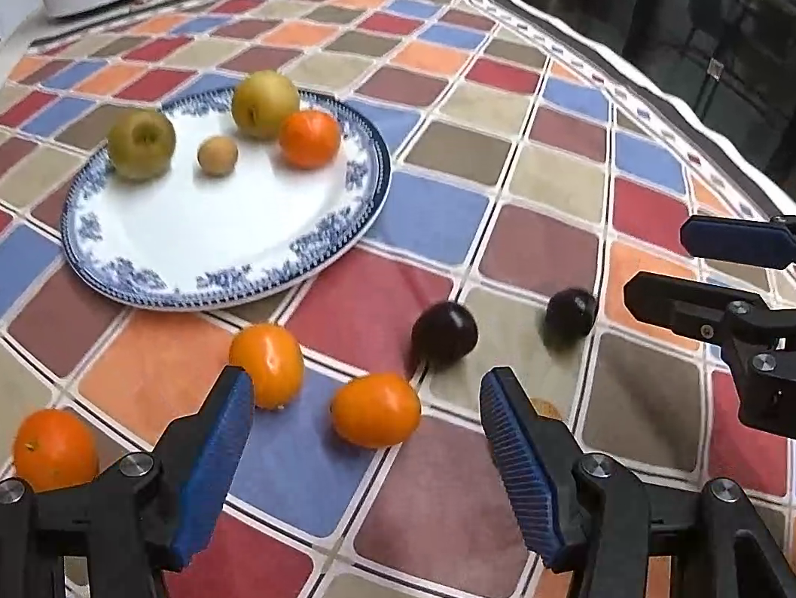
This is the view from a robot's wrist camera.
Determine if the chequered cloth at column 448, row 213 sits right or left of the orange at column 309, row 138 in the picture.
right
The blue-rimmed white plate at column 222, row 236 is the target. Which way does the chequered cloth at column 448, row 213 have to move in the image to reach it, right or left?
left
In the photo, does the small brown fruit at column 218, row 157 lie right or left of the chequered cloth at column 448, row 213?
left
